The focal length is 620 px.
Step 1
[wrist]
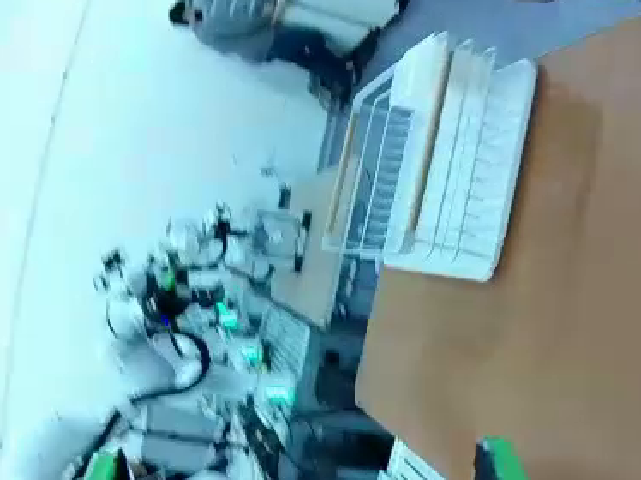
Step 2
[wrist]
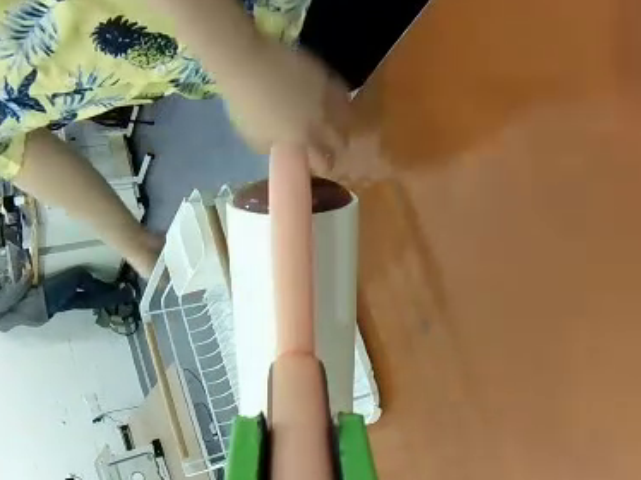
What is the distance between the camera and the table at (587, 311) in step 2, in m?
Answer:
The table at (587, 311) in step 2 sits about 0.43 metres away.
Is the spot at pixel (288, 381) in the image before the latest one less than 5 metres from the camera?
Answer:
Yes
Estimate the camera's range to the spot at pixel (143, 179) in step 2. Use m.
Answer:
I'd say 4.73 metres.
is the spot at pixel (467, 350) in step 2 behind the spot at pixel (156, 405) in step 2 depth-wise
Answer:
No
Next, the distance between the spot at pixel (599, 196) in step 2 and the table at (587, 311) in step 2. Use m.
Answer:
Best guess: 0.09 metres.
